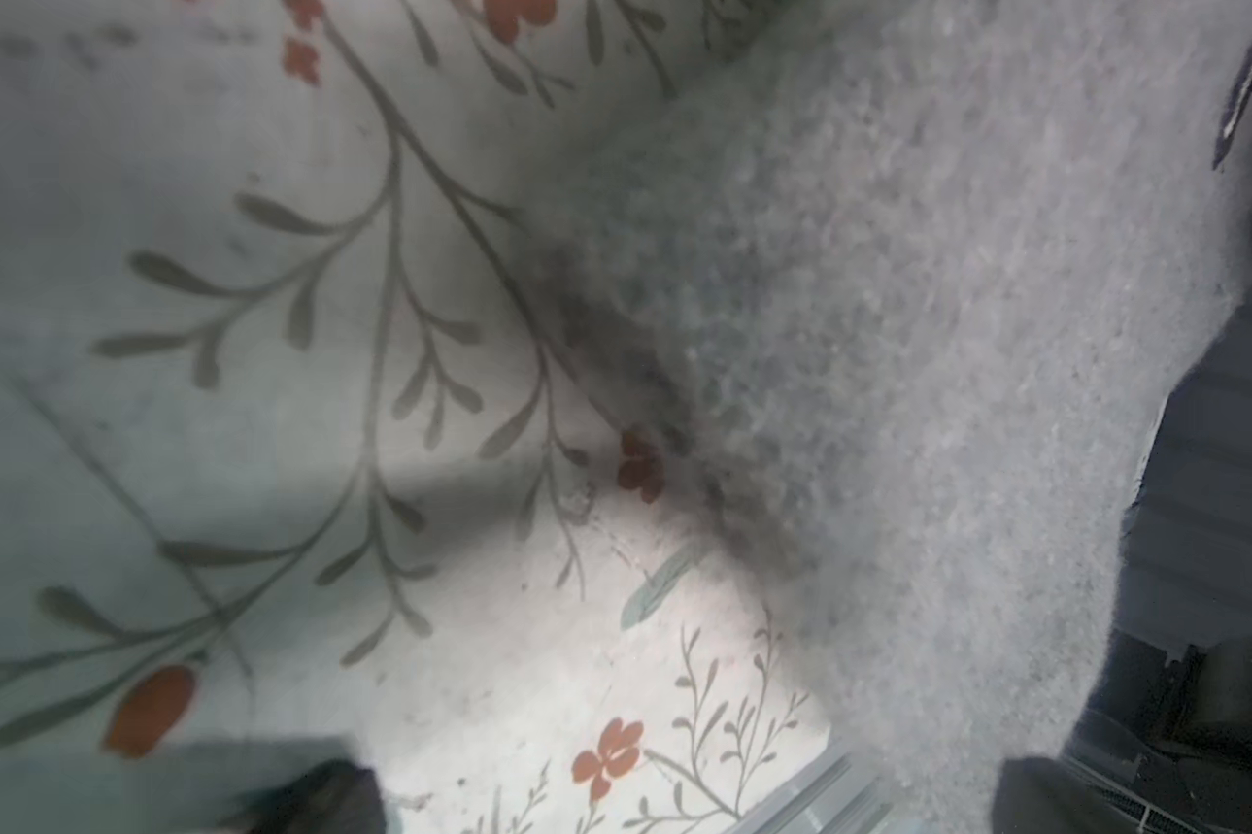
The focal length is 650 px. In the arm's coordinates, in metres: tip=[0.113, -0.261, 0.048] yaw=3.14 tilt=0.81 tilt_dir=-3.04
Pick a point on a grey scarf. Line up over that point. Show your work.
Grey scarf: pixel (909, 294)
Spot straight below the gripper: (543, 667)
Error right in the image ≈ 0.032 m
Error up in the image ≈ 0.065 m
Image right, in the arm's axes = (cos(yaw), sin(yaw)) = (cos(3.14), sin(3.14)) = (-1.000, 0.002)
Image up, in the arm's axes = (-sin(yaw), cos(yaw)) = (-0.002, -1.000)
Move = error right * image right + error up * image up = 0.032 * (-1.000, 0.002) + 0.065 * (-0.002, -1.000) = (-0.032, -0.065) m
New position = tip + move = (0.113, -0.261) + (-0.032, -0.065) = (0.081, -0.326) m
Length of the move = sqrt((-0.032)^2 + (-0.065)^2) = 0.072 m
Lined up to begin with (within 0.02 m)? 0.072 >= 0.02, so no
